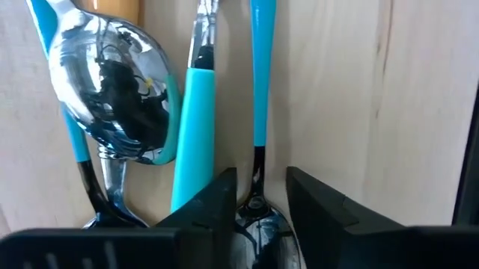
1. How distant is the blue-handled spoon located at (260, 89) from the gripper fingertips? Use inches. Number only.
1.7
